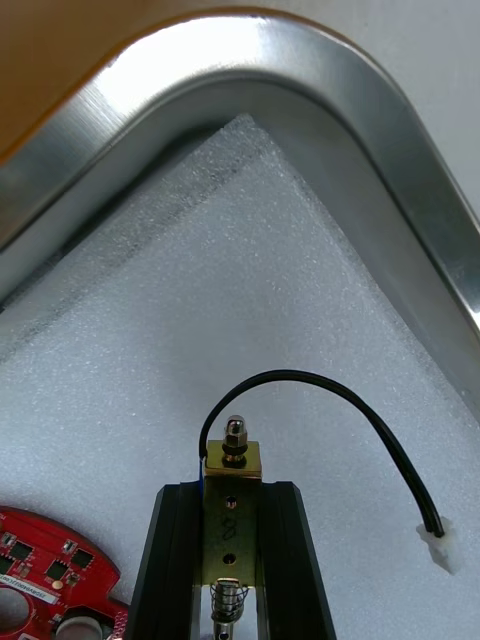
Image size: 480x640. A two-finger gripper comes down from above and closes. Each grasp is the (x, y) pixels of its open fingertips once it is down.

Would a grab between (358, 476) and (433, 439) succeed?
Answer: Yes

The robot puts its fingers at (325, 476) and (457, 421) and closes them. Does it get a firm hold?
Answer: Yes

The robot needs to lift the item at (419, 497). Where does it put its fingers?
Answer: [[356, 481], [438, 447]]

